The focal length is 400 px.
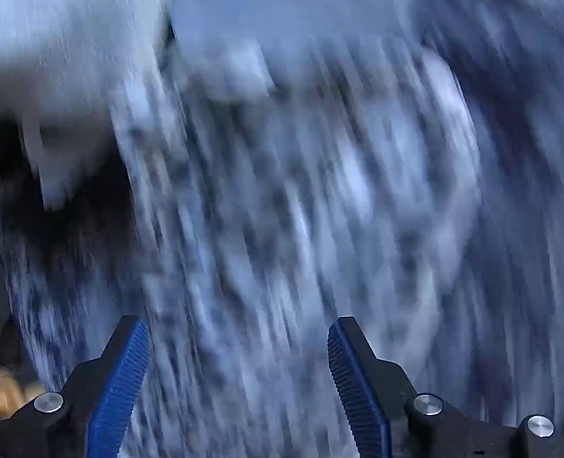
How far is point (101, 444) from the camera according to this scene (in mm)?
60

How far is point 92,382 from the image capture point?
6.9 cm

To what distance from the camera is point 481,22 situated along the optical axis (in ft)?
0.65

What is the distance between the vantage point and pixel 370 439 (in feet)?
0.21

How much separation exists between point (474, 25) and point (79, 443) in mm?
262

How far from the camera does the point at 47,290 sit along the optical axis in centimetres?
36.3

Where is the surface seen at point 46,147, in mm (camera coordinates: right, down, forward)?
(-162, -57, 240)

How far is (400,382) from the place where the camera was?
0.07 m

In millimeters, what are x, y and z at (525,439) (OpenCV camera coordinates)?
(43, 36, 53)

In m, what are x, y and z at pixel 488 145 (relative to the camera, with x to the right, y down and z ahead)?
(0.117, -0.046, 0.201)

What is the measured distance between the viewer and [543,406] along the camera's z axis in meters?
0.19

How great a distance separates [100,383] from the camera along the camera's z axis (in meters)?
0.07

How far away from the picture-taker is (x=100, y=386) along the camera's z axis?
69 millimetres
